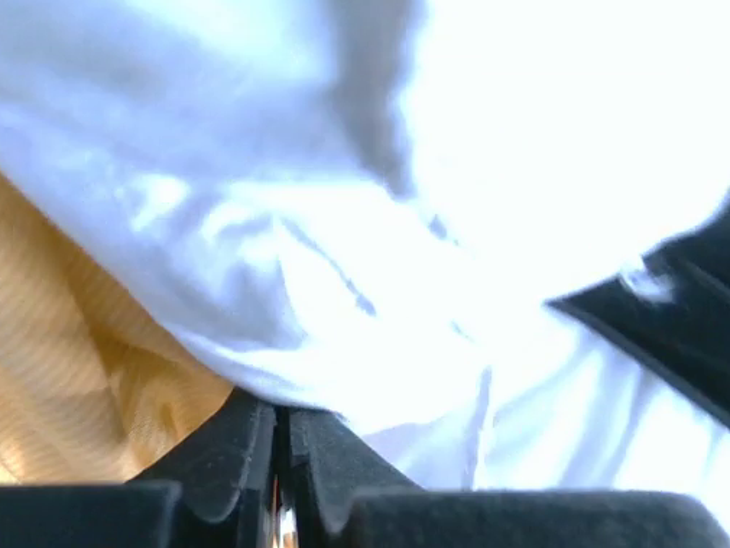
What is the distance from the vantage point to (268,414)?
10.6 centimetres

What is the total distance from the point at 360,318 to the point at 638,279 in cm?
6.1

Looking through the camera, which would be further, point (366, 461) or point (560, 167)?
point (560, 167)

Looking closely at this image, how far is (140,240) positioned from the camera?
0.329ft

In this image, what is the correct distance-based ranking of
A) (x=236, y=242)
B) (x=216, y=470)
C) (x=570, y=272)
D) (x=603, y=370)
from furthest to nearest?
(x=603, y=370)
(x=570, y=272)
(x=236, y=242)
(x=216, y=470)

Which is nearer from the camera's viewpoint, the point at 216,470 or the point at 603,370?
the point at 216,470

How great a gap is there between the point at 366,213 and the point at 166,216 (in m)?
0.033

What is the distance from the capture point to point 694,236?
0.407 feet

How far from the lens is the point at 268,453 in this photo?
0.301 feet

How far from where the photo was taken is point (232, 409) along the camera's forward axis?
0.348 ft

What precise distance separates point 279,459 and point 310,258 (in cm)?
3.3

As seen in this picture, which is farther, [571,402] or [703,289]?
[571,402]

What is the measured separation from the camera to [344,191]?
10.5 centimetres

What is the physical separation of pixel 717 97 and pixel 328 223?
0.074 meters

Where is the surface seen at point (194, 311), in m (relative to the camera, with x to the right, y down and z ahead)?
(-0.029, 0.006, 0.103)

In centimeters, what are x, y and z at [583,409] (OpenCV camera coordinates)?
(5.2, 3.3, 15.6)

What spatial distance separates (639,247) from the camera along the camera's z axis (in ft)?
0.421

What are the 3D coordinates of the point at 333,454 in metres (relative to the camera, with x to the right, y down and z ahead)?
(-0.005, 0.026, 0.088)

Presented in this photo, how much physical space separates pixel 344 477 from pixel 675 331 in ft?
0.301

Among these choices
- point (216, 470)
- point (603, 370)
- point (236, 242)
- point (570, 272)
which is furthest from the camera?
point (603, 370)

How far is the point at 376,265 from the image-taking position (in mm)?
111

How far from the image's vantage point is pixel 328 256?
10.8 cm
